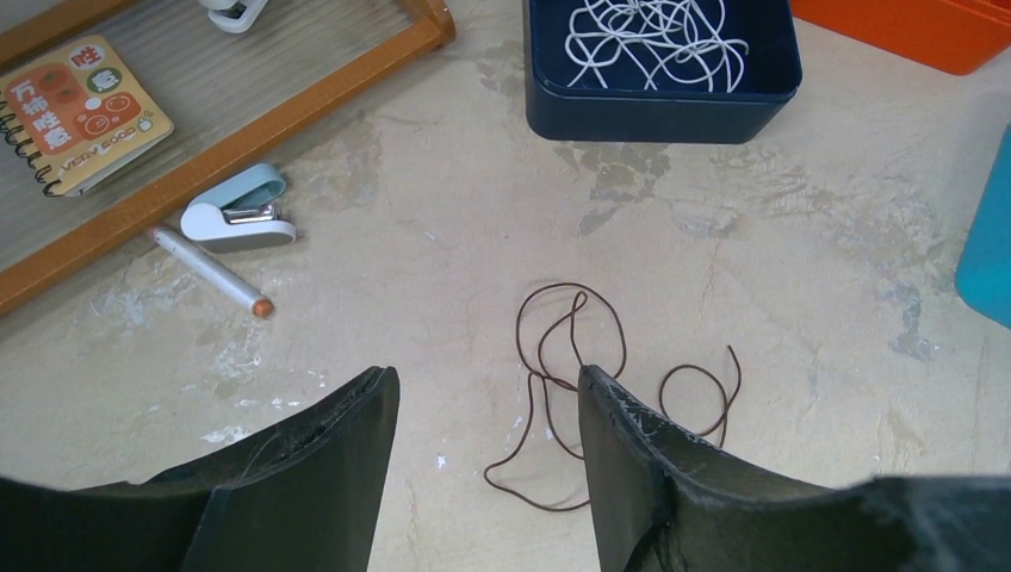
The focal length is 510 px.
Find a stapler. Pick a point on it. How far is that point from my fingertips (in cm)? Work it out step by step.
Where the fingertips would meet: at (486, 377), depth ~ 14.8 cm
Stapler: at (233, 223), depth ~ 32.8 cm
Forward = object depth - fingertip depth = 32.8 - 14.8 = 18.0 cm
Right of the fingertips ~ -17.3 cm
Down from the fingertips ~ -6.9 cm
Distance = sqrt(forward**2 + right**2 + down**2) = sqrt(18.0**2 + (-17.3)**2 + (-6.9)**2) = 25.9 cm
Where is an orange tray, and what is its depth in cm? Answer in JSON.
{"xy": [949, 35], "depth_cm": 39.6}
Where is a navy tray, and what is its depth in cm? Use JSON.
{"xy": [678, 113], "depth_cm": 35.2}
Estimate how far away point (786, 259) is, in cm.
37.4
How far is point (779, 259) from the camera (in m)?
0.37
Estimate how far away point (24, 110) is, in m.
0.33
